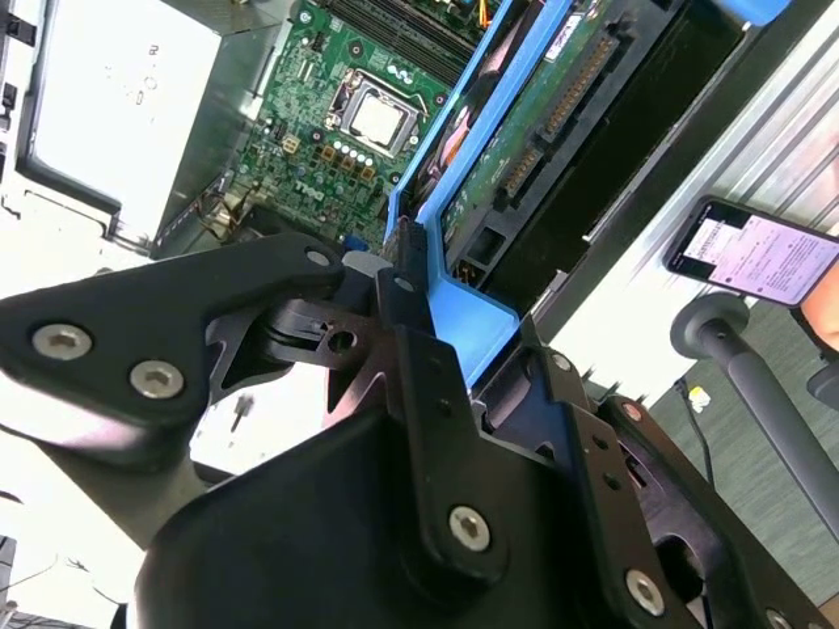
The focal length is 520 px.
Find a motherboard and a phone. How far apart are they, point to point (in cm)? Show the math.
Motherboard: pixel (348, 112), depth ≈ 41.7 cm
Phone: pixel (736, 248), depth ≈ 49.2 cm
Difference in the image plane ≈ 37.4 cm
Depth difference = 49.2 - 41.7 = 7.5 cm
Distance = √(difference in the image plane² + depth difference²) = √(37.4² + 7.5²) = 38.1 cm
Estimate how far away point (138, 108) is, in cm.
28.4
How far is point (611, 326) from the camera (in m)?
0.550
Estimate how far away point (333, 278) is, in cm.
10.9
